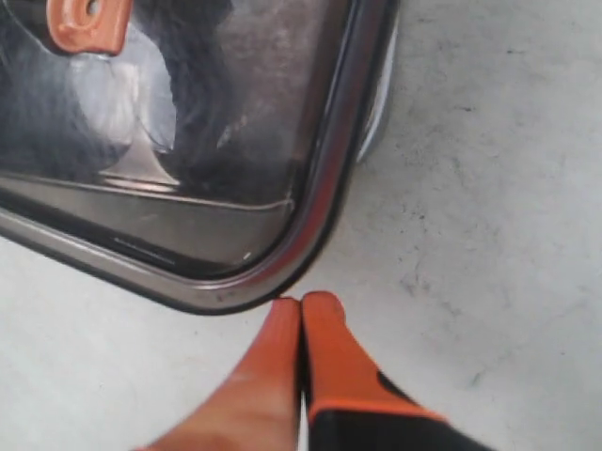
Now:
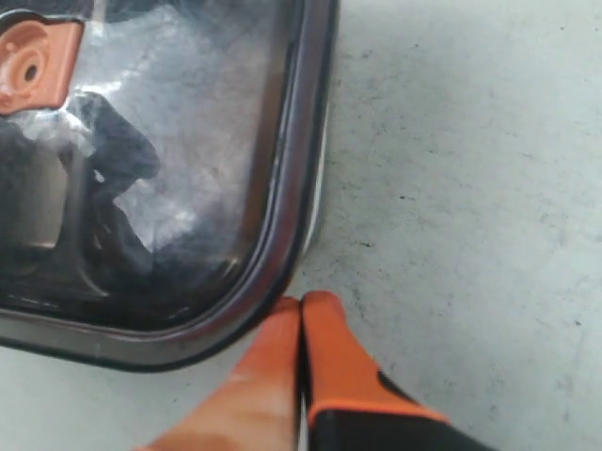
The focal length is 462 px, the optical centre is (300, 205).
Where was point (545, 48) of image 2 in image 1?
out of view
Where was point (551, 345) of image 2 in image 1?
out of view
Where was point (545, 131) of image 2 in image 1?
out of view
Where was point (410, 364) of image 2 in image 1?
[515, 237]
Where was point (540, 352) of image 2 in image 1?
out of view
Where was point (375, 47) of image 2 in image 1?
out of view
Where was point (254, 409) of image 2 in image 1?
on the gripper
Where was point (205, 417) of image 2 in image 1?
on the gripper
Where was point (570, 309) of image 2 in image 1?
out of view
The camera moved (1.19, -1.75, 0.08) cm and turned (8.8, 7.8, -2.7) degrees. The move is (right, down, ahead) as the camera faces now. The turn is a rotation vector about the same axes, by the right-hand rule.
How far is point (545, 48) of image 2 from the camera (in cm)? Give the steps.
Same point in image 1: out of view, so can't triangulate
Depth ≈ 17.3 cm
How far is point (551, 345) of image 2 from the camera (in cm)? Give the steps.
Same point in image 1: out of view, so can't triangulate
Depth ≈ 16.0 cm
